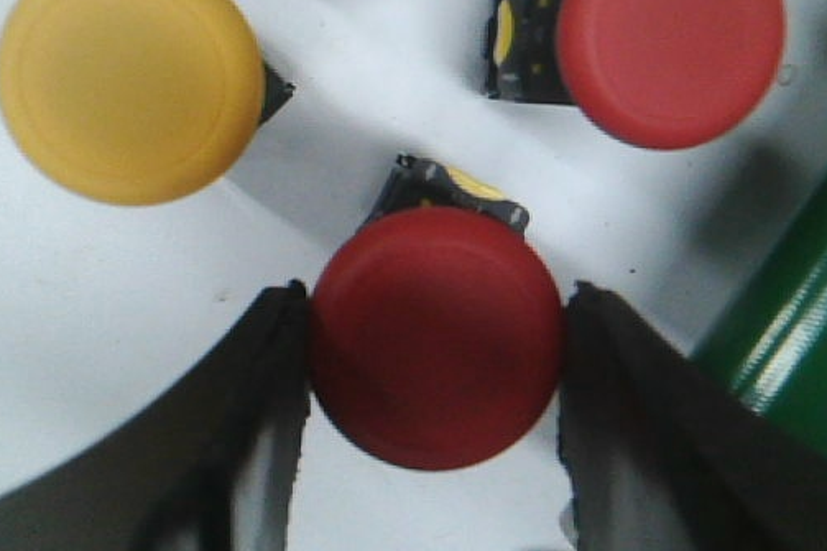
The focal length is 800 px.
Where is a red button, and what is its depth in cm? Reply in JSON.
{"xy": [438, 314], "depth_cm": 11.7}
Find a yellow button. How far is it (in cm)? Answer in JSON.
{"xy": [130, 68], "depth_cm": 11.9}
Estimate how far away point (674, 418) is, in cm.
8.3
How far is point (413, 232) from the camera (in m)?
0.118
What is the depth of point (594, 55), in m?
0.131
